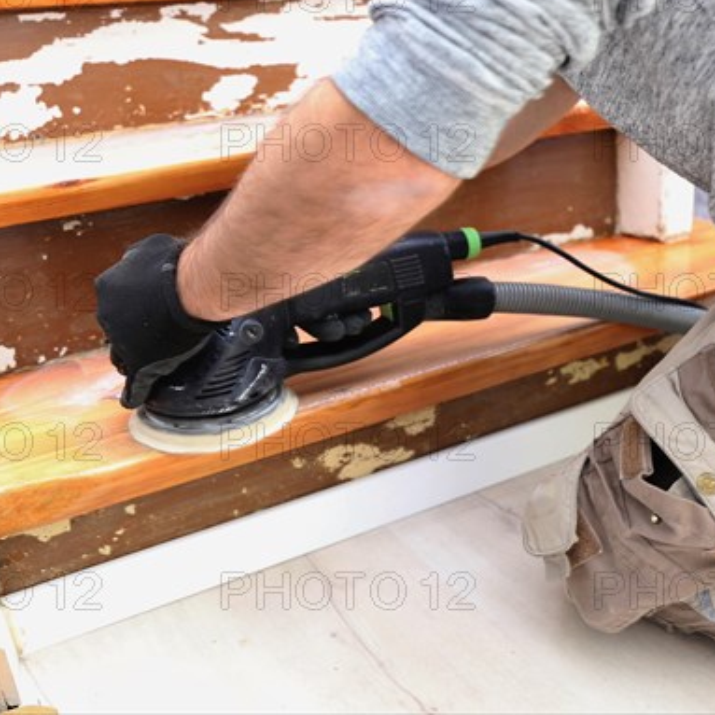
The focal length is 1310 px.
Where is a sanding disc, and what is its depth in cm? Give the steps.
Location: (213, 428)
Opposite edges: (135, 439), (294, 415)
Span in the image = sqrt((294 - 135)**2 + (439 - 415)**2) = 161 px
True span ~ 14.8 cm
Distance = focal length * true span / span in the image = 1310 * 14.8 / 161 = 120.4 cm
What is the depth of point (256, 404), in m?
1.234
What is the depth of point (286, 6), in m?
1.366
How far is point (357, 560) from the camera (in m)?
1.307
